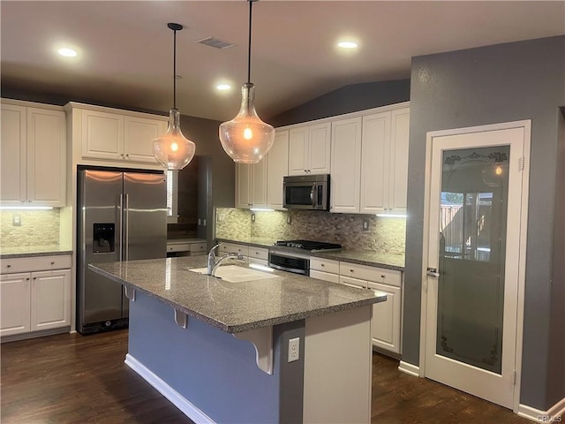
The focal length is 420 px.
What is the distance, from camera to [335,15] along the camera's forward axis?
9.21 feet

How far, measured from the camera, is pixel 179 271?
3.16 metres

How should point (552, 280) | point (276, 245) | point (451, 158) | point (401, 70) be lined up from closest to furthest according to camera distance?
1. point (552, 280)
2. point (451, 158)
3. point (401, 70)
4. point (276, 245)

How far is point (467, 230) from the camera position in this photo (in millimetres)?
3318

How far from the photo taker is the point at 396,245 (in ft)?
14.8

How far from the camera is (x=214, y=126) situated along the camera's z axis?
6117 mm

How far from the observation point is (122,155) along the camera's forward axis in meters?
4.78

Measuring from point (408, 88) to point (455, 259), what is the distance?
193 centimetres

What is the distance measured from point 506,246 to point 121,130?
404cm

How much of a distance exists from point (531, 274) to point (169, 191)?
15.8 ft

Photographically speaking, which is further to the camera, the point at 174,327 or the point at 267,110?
the point at 267,110

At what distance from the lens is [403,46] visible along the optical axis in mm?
3344

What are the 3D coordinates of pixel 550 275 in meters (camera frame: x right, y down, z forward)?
(1.82, 0.43, 2.85)

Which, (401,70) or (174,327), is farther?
(401,70)

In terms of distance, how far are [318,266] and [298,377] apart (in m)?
2.36

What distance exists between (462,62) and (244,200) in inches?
140

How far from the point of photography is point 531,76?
293 cm

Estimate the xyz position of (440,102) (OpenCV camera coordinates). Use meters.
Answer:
(1.30, -0.89, 3.43)

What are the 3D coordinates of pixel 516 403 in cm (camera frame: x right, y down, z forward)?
(168, 137, 301)

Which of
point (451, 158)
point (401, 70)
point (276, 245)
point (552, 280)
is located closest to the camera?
point (552, 280)

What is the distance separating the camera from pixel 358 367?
251cm

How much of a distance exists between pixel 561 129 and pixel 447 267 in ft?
4.23

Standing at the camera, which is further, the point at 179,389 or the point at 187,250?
the point at 187,250
